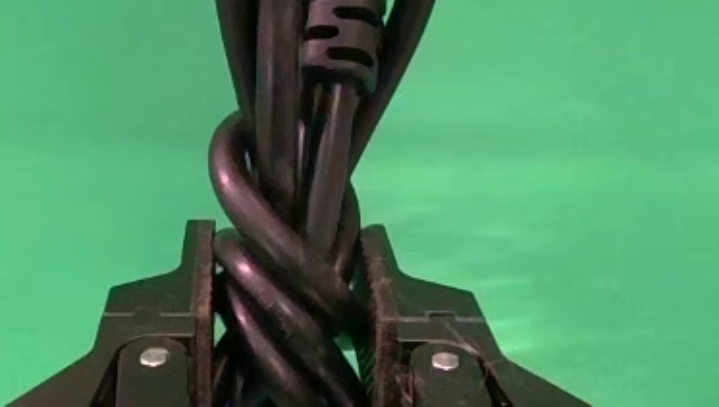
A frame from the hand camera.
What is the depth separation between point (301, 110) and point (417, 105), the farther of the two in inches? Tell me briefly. About 6.8 inches.
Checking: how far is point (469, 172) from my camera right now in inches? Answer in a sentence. The camera is 12.6 inches from point (469, 172).
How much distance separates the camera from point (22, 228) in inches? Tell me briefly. 12.2 inches.
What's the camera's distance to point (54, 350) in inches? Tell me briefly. Around 12.3 inches.
